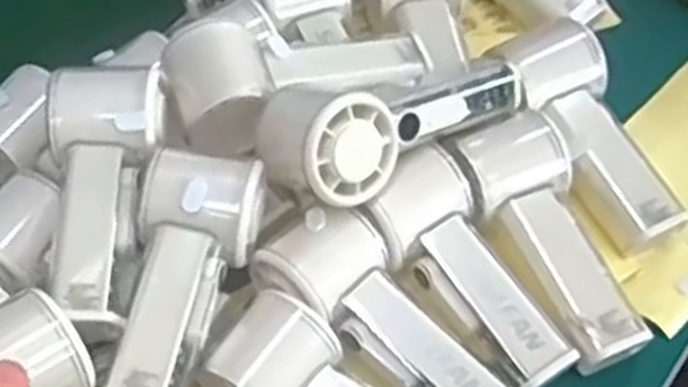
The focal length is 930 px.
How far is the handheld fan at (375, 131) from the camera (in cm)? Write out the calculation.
Opposite edges: (254, 145), (516, 109)
Actual size ≈ 14.8 cm
Size in the image = √((516 - 254)² + (145 - 109)²) = 264 px
Depth = focal length × actual size / size in the image = 930 × 14.8 / 264 = 52.1 cm
